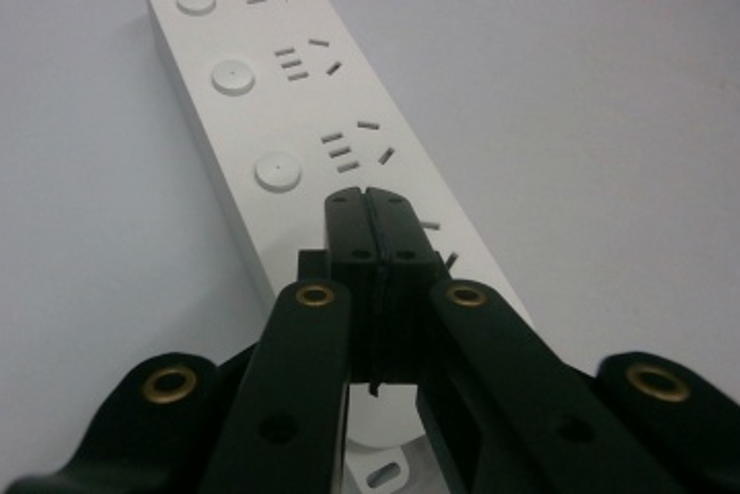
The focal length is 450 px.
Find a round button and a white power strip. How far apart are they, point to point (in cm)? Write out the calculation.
Round button: pixel (278, 167), depth ≈ 14.5 cm
White power strip: pixel (305, 134), depth ≈ 15.4 cm
Gap across the image ≈ 1.5 cm
Depth gap = 15.4 - 14.5 = 0.9 cm
Distance = √(gap across the image² + depth gap²) = √(1.5² + 0.9²) = 1.7 cm
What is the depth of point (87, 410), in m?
0.137
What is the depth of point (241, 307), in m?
0.156
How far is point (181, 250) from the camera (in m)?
0.162
